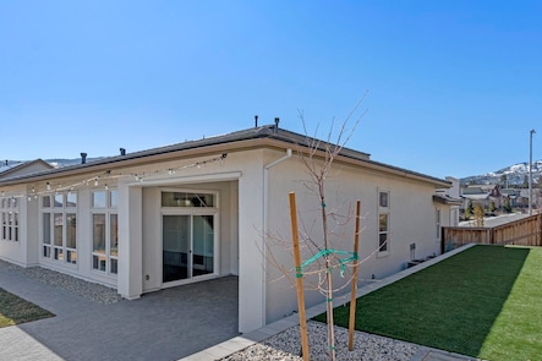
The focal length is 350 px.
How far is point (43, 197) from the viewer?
13.2m

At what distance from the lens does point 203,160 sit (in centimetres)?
724

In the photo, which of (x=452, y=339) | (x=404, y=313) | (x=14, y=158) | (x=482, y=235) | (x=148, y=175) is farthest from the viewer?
(x=14, y=158)

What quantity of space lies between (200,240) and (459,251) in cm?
997

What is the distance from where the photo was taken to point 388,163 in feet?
33.1

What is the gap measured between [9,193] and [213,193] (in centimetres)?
1011

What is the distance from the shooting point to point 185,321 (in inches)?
273

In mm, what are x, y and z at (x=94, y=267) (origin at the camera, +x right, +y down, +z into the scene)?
(-5180, 2595, 10381)

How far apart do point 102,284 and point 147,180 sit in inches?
150

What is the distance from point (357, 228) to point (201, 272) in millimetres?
7586

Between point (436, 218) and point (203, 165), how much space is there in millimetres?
12060

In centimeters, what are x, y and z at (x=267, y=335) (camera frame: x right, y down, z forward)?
(-5, 221, 479)

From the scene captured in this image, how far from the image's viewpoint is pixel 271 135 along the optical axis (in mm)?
5682

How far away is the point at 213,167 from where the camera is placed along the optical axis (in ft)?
23.0

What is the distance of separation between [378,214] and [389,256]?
1.56 meters

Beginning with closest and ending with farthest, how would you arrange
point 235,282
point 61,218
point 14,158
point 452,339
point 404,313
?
point 452,339, point 404,313, point 235,282, point 61,218, point 14,158

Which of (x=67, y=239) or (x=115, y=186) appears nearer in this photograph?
(x=115, y=186)

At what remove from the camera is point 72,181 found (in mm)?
11411

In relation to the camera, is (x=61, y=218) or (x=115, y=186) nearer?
(x=115, y=186)

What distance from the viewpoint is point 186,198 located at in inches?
401

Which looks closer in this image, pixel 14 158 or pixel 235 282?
pixel 235 282

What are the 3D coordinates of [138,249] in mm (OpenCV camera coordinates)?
(-3318, 1756, 8868)

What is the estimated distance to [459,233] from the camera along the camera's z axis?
16.4 m
